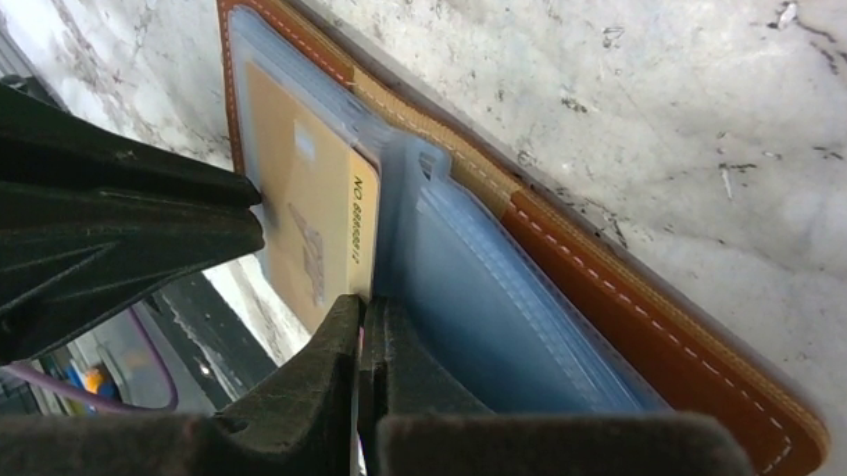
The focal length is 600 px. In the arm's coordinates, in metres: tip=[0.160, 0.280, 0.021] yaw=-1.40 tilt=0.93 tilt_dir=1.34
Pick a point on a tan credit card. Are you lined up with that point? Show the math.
Tan credit card: at (317, 178)
Spot straight below the gripper: (401, 290)
Offset right in the image ≈ -0.015 m
Offset up in the image ≈ 0.029 m
Image right, in the arm's axes = (cos(yaw), sin(yaw)) = (cos(-1.40), sin(-1.40)) = (0.170, -0.985)
Image up, in the arm's axes = (-sin(yaw), cos(yaw)) = (0.985, 0.170)
Move = offset right * image right + offset up * image up = -0.015 * (0.170, -0.985) + 0.029 * (0.985, 0.170) = (0.026, 0.020) m
Goal = tip + move = (0.160, 0.280) + (0.026, 0.020) = (0.186, 0.300) m
Length of the move = sqrt(0.026^2 + 0.020^2) = 0.033 m
Lined up (within 0.02 m)? 0.033 >= 0.02, so no
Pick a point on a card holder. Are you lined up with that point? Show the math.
Card holder: at (701, 369)
Spot straight below the gripper: (401, 290)
Offset right in the image ≈ 0.074 m
Offset up in the image ≈ 0.031 m, after correcting for the viewing angle (in raw pixels, the point is below the landing spot)
Image right, in the arm's axes = (cos(yaw), sin(yaw)) = (cos(-1.40), sin(-1.40)) = (0.170, -0.985)
Image up, in the arm's axes = (-sin(yaw), cos(yaw)) = (0.985, 0.170)
Move = offset right * image right + offset up * image up = 0.074 * (0.170, -0.985) + 0.031 * (0.985, 0.170) = (0.043, -0.068) m
Goal = tip + move = (0.160, 0.280) + (0.043, -0.068) = (0.203, 0.212) m
Length of the move = sqrt(0.043^2 + (-0.068)^2) = 0.080 m
Lined up (within 0.02 m)? 0.080 >= 0.02, so no
